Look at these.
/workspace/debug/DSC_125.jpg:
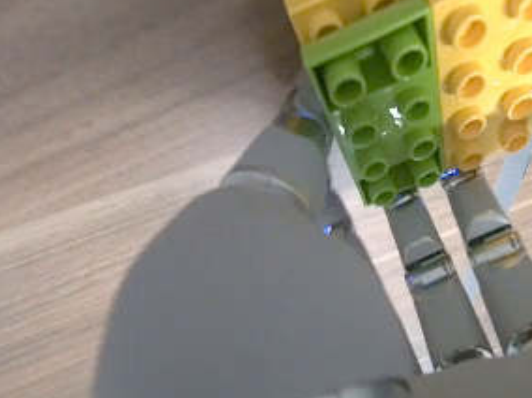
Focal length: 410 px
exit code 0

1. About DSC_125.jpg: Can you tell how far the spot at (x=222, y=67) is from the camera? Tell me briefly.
The spot at (x=222, y=67) is at a depth of 140 millimetres.
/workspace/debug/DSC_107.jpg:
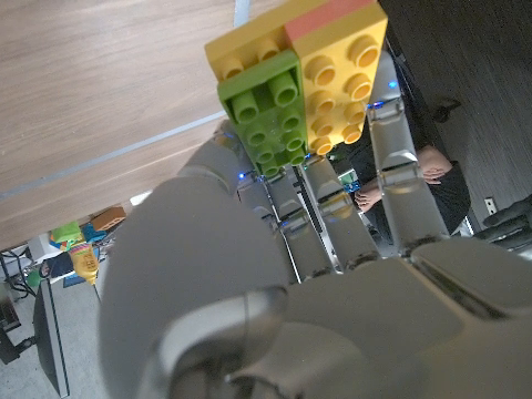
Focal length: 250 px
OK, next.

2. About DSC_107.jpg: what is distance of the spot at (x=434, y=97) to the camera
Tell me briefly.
The spot at (x=434, y=97) is at a depth of 1669 millimetres.
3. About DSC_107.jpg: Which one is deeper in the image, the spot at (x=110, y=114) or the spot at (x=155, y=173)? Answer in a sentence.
Of the spot at (x=155, y=173) and the spot at (x=110, y=114), the more distant from the viewpoint is the spot at (x=155, y=173).
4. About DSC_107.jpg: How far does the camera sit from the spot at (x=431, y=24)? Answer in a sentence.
From where the picture was taken, the spot at (x=431, y=24) is about 1513 millimetres away.
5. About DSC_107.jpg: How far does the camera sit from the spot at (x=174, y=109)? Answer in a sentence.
Looking through the camera, the spot at (x=174, y=109) is about 389 millimetres away.
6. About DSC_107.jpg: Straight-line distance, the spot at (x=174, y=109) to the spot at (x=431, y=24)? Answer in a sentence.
From the spot at (x=174, y=109) to the spot at (x=431, y=24) it is 1764 millimetres.
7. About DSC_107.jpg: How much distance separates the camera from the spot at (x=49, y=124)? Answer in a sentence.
Seen from the camera, the spot at (x=49, y=124) lies at a depth of 297 millimetres.
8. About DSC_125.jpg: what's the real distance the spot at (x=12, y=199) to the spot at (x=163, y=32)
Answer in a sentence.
Between the spot at (x=12, y=199) and the spot at (x=163, y=32), the distance is 75 millimetres.
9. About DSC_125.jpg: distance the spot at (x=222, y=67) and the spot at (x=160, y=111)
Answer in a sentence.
Taking depth into account, the spot at (x=222, y=67) and the spot at (x=160, y=111) are 24 millimetres apart.
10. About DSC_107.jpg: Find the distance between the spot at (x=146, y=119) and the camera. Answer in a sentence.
The picture puts the spot at (x=146, y=119) at a depth of 381 millimetres.
